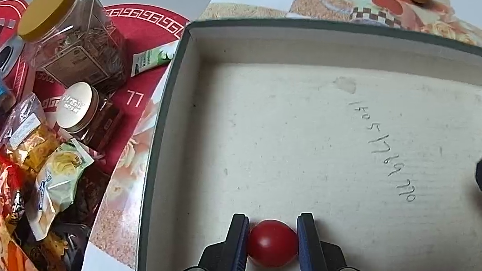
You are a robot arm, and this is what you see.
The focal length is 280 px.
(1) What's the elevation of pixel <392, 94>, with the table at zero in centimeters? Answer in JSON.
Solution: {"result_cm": 0.0}
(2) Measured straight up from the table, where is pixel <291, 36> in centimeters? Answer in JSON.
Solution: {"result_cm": 2.4}
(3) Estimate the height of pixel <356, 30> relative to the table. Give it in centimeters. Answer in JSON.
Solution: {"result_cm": 3.1}
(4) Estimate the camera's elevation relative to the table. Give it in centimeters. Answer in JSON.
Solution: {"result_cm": 14.2}
